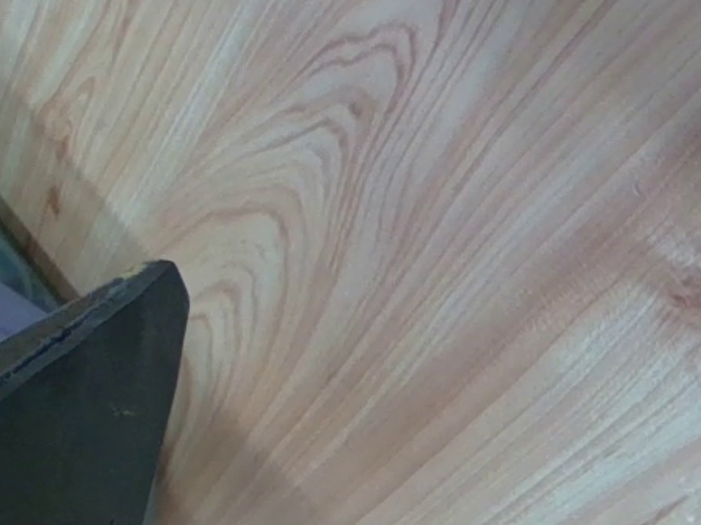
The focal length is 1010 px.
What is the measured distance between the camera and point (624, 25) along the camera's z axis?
0.209 m

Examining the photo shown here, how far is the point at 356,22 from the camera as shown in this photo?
24.7cm

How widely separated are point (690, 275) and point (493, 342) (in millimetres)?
57

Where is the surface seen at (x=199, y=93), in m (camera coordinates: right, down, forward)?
(-0.041, -0.047, 0.284)

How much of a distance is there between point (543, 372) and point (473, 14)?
9.1cm

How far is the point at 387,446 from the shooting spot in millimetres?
294

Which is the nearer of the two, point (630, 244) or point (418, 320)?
point (630, 244)

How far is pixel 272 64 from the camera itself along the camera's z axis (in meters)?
0.266

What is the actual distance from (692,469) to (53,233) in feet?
0.703

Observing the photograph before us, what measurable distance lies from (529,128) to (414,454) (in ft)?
0.347

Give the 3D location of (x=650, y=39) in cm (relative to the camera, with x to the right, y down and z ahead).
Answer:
(6.4, -4.7, 20.7)

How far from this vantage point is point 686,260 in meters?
0.221

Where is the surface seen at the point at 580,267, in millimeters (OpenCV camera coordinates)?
(55, 1, 237)

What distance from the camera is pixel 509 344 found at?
0.845 ft

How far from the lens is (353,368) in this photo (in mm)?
291

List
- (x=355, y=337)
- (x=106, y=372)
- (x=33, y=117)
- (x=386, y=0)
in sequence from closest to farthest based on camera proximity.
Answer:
(x=106, y=372) < (x=386, y=0) < (x=355, y=337) < (x=33, y=117)

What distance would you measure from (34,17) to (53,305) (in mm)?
92

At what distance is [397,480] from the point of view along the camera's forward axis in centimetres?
29.8

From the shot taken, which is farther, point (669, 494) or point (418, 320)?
point (418, 320)

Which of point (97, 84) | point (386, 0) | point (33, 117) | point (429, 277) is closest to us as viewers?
point (386, 0)

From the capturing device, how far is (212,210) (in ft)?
0.980

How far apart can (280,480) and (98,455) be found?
0.209m

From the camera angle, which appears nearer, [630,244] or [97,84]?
[630,244]
